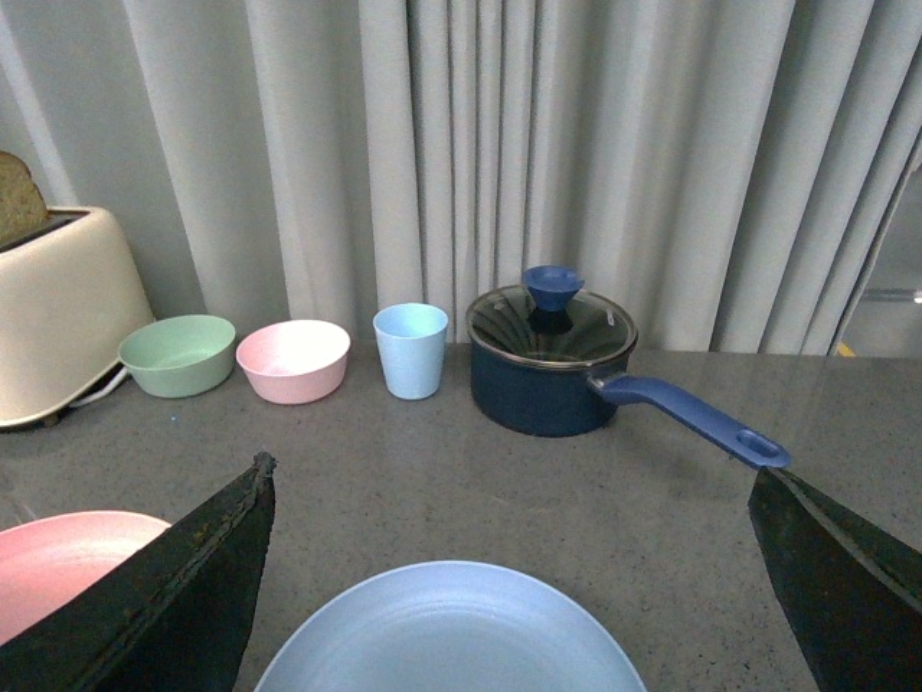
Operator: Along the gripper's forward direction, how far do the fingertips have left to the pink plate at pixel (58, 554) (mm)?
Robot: 197 mm
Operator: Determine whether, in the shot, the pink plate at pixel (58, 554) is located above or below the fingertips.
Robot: Below
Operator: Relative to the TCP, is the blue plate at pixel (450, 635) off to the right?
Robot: No
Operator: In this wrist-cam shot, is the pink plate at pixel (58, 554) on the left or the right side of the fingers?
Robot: Left
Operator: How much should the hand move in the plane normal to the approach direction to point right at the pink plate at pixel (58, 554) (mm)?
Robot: 291 mm to the left, 251 mm down
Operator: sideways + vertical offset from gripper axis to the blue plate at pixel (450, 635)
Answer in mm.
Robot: 16 mm to the left, 267 mm down
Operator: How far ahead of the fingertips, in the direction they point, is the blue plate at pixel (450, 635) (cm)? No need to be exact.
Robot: 15 cm
